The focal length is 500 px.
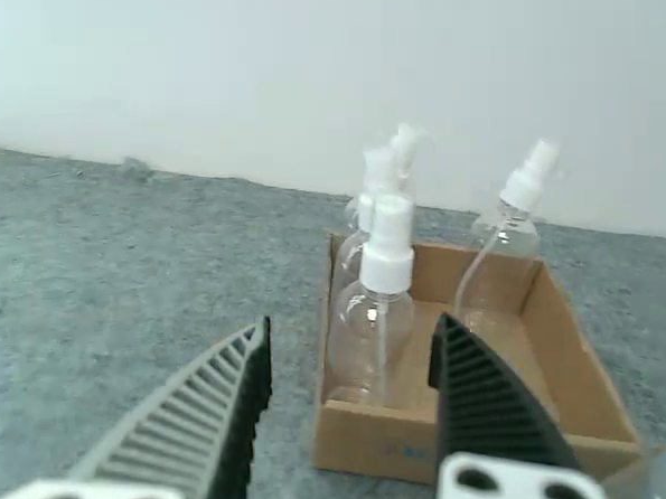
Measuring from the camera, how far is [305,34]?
448 mm

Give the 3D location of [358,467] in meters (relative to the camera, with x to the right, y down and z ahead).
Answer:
(0.013, 0.114, 0.266)

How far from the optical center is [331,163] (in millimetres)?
518

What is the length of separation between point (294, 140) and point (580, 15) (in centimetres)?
27.3

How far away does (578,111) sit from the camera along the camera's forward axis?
1.545 ft

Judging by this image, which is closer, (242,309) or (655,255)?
(242,309)

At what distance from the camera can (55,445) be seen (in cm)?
27.1

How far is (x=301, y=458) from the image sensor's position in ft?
0.919

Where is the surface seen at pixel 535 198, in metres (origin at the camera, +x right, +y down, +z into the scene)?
(0.121, -0.030, 0.304)

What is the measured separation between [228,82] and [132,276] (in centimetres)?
20.8

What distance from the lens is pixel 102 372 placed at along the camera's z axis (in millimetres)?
315

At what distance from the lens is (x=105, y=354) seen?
326mm

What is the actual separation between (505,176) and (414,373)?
26.1 centimetres

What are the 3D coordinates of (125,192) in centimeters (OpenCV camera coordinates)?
(-20.3, -5.5, 49.3)

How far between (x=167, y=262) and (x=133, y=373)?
0.377 ft

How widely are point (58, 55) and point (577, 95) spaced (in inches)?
19.11

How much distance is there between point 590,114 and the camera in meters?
0.472

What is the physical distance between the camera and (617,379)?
0.359m

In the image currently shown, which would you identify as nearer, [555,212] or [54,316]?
[54,316]

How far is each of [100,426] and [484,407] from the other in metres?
0.264
